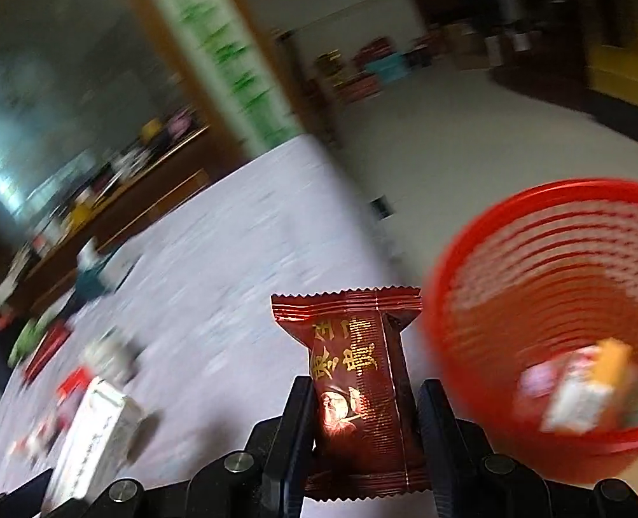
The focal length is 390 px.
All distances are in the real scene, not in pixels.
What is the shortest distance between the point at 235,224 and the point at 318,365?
0.503 m

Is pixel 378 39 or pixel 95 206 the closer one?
pixel 95 206

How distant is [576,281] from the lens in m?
0.269

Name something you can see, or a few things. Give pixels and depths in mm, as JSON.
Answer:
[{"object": "dark red snack packet", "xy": [362, 389], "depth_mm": 106}]

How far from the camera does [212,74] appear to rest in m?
1.204

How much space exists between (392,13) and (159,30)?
12.838ft

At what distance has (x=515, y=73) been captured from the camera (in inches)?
95.98

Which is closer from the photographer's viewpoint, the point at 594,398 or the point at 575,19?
the point at 594,398

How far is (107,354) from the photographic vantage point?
0.384 metres

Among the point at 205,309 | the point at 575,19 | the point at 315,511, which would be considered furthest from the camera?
the point at 575,19

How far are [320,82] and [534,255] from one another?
171.00 inches

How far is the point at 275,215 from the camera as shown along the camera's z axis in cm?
53.5

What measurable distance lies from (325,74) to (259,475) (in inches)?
180.50

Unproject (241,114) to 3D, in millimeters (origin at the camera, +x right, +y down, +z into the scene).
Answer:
(-281, -508, 1297)

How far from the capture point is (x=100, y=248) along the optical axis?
1246 mm

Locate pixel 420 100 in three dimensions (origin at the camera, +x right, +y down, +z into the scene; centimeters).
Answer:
(83.3, -137.3, 306.5)

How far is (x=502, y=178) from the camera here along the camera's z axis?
1.675 metres

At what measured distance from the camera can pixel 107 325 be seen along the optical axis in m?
0.574
